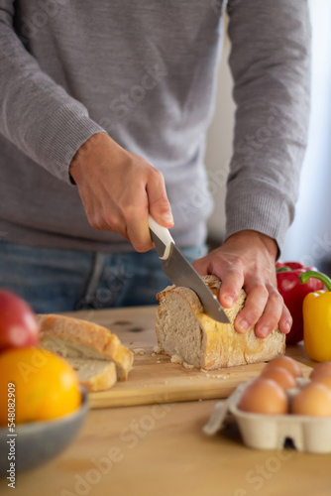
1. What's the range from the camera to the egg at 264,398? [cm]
About 83.2 centimetres.
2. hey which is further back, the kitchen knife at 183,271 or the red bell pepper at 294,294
The red bell pepper.
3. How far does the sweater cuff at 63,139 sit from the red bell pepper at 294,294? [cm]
About 39.1 centimetres.
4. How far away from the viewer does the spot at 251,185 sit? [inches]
About 48.1 inches.
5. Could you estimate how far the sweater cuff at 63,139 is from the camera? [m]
About 1.070 metres.
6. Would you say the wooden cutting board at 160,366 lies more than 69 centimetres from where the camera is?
Yes.
